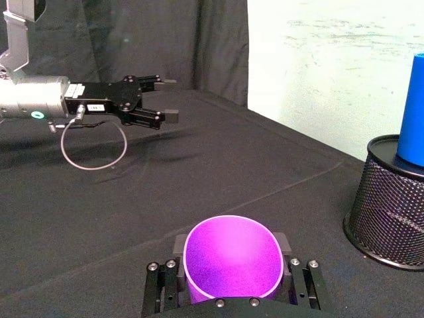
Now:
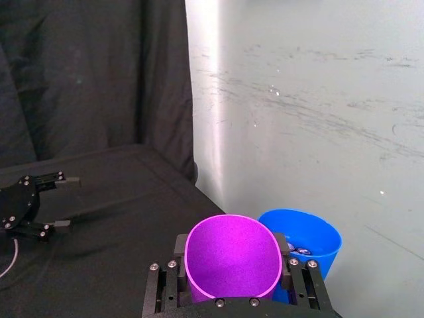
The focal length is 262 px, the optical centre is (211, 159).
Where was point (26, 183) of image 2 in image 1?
[131, 80]
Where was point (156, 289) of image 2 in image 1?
on the gripper
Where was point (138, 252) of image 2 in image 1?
[229, 158]
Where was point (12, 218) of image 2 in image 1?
[127, 104]
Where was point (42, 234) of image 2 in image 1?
[157, 117]
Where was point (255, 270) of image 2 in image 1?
moved
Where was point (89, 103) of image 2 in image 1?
[151, 45]
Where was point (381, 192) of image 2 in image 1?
out of view
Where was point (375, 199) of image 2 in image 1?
out of view
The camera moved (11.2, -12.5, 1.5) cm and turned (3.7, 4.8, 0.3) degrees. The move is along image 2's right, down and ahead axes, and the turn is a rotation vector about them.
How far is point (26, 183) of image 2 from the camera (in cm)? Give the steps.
In image 1: (131, 80)
Lens distortion: small
Without the rotation = (131, 80) rotated by (-3.7, -4.8, -0.3) degrees = (108, 97)
Shift in y = 97 - 183 = -86 px
Pixels from centre = 97 - 159 = -62 px
Depth = (focal length × move down - pixels from centre × move ahead) / shift = (262 × (-12.5) - (-62) × 1.5) / (-86) = (-3275 - (-93)) / (-86) = -3182 / (-86) = 37.0 cm
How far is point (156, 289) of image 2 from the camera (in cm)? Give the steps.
In image 1: it moves with the camera, so can't triangulate
Depth ≈ 12.8 cm
